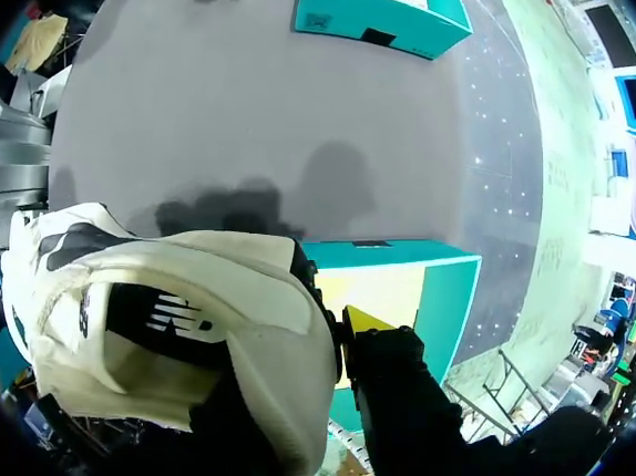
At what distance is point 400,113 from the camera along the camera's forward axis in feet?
1.214

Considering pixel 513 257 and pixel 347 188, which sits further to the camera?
pixel 513 257

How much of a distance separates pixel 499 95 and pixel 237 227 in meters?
0.704

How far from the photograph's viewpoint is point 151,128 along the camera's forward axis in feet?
1.007

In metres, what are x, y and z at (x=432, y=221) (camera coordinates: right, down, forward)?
(0.225, -0.029, 0.422)

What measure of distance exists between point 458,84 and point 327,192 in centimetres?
40.0

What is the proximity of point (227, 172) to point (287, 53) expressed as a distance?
238 mm

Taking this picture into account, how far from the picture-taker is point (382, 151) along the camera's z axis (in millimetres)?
380

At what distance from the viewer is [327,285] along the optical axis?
1.330 ft

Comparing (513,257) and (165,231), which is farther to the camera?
(513,257)

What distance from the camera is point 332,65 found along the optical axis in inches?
13.19

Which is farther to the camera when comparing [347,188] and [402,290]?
[402,290]

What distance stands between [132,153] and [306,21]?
1.281 ft

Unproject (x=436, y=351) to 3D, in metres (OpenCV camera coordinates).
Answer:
(0.225, 0.224, 0.375)

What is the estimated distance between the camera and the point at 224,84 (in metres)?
0.315

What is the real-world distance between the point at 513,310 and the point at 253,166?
2.806ft

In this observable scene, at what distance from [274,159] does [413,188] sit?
0.254m

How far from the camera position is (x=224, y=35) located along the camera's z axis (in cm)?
28.9

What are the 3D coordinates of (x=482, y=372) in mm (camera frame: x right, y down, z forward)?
(1728, 1487, 1740)

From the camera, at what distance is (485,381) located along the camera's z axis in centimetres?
181.4

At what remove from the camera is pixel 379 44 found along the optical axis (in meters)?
0.334
